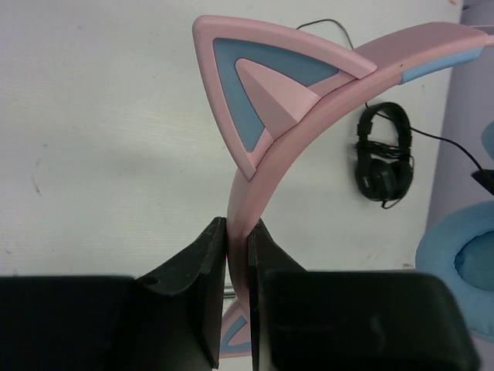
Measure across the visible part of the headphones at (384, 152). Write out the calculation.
True size ≈ 21.2 cm
Edge pixels: (384, 103), (384, 207)
Size in the image = 207 - 103 = 104 px
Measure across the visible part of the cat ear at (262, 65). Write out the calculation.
True size ≈ 4.1 cm
Edge pixels: (219, 16), (305, 115)
Size in the image = sqrt((305 - 219)^2 + (115 - 16)^2) = 131 px
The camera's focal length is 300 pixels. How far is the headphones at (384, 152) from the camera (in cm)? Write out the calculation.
Distance = focal length * true size / size in the image = 300 * 21.2 / 104 = 61.2 cm
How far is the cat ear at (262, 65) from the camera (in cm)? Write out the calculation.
Distance = focal length * true size / size in the image = 300 * 4.1 / 131 = 9.4 cm
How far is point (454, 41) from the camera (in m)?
0.093
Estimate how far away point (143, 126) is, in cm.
42.0
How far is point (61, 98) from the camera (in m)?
0.370
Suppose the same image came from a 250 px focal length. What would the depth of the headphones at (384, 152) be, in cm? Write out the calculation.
Distance = focal length * true size / size in the image = 250 * 21.2 / 104 = 51.0 cm
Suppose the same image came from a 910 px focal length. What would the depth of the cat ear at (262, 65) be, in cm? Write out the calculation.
Distance = focal length * true size / size in the image = 910 * 4.1 / 131 = 28.5 cm
